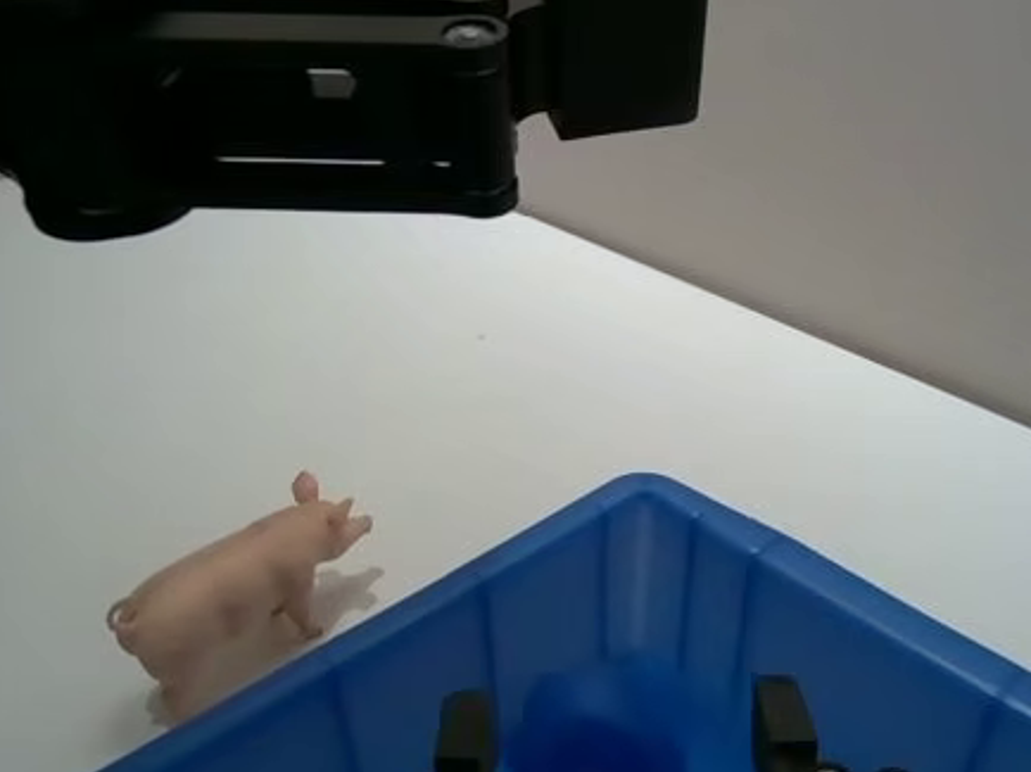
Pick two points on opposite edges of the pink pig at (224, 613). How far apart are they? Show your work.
Real span ≈ 8.7 cm
Edges: (146, 667), (363, 517)
Span in the image = √((363 - 146)² + (667 - 517)²) = 264 px
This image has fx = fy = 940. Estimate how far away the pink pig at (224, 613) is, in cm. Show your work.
Distance = focal length × real span / span in the image = 940 × 8.7 / 264 = 31.0 cm
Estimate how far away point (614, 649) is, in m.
0.32
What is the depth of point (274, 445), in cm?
43.6
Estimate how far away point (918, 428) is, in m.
0.45
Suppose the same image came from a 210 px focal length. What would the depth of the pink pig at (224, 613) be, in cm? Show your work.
Distance = focal length × real span / span in the image = 210 × 8.7 / 264 = 6.9 cm
